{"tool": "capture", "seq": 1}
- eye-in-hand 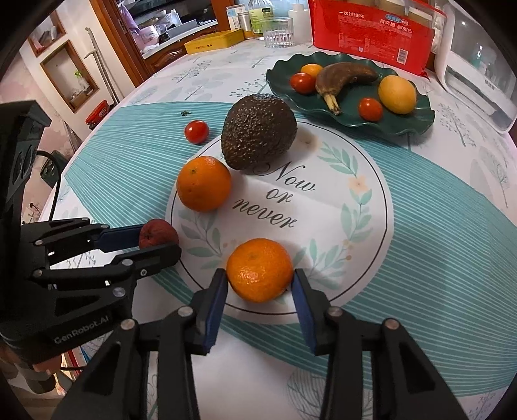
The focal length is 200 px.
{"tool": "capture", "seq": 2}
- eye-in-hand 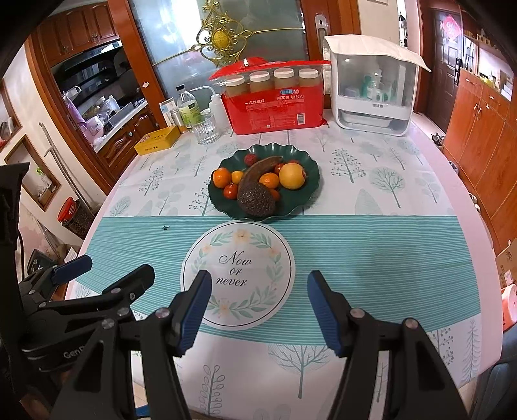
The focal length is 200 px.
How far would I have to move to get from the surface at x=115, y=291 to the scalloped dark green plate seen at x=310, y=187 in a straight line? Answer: 36.1cm
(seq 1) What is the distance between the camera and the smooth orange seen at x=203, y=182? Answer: 13.8cm
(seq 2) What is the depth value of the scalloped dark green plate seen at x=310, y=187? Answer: 37.8cm
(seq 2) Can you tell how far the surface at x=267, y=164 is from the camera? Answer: 41.7cm
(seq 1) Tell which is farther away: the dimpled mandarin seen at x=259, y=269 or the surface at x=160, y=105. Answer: the surface at x=160, y=105
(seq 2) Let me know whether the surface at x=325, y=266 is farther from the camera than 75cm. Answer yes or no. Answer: no
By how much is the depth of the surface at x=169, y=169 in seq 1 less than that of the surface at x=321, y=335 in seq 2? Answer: 4.1cm
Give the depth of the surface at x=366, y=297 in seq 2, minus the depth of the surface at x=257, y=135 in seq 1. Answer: 11.8cm
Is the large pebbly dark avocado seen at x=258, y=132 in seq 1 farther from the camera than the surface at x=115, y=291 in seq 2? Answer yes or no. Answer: yes
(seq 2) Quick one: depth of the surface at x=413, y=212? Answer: 31.8cm
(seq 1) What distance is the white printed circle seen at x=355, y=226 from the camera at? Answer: 13.9cm
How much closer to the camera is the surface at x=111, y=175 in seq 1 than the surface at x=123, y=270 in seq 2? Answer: 14.1cm
